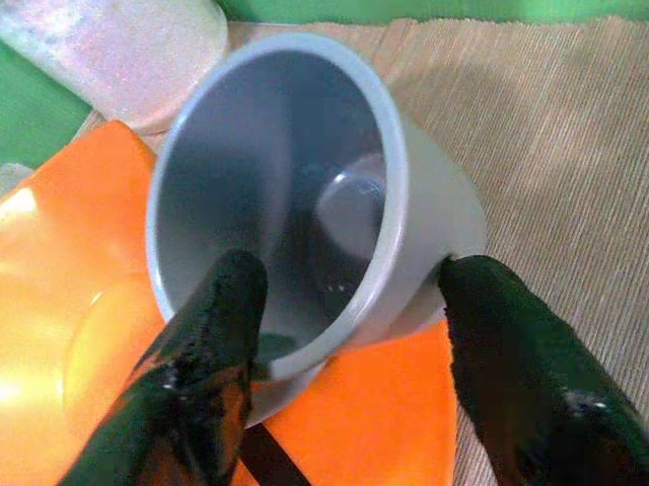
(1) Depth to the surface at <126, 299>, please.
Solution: I'd estimate 22.7 cm.
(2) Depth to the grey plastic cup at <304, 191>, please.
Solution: I'd estimate 15.2 cm.
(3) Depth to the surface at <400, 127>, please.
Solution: I'd estimate 7.8 cm.
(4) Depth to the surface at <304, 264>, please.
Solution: I'd estimate 15.9 cm.
